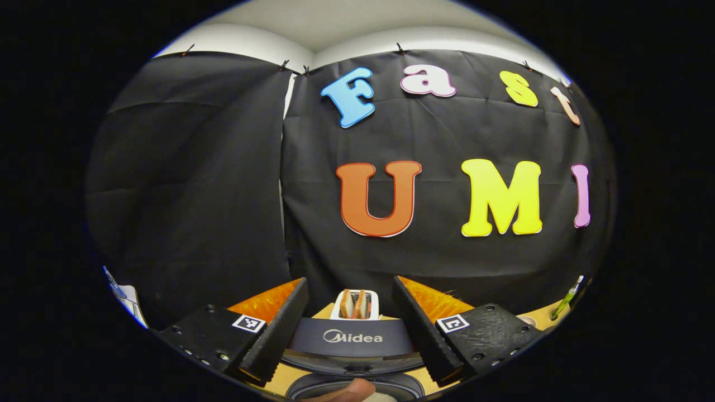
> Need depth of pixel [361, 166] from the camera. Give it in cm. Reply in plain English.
It's roughly 62.8 cm from the lens.
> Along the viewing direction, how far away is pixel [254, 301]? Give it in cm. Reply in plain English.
Pixel [254, 301] sits about 8.9 cm away.
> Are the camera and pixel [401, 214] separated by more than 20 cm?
Yes.
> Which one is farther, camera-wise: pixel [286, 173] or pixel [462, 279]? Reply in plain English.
I'd go with pixel [286, 173].
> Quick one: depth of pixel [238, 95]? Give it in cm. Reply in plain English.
Pixel [238, 95] sits about 50.9 cm away.
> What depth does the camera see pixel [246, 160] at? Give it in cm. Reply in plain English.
Close to 59.9 cm.
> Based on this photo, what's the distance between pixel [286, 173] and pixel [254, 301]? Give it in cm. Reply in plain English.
Just about 70.7 cm.
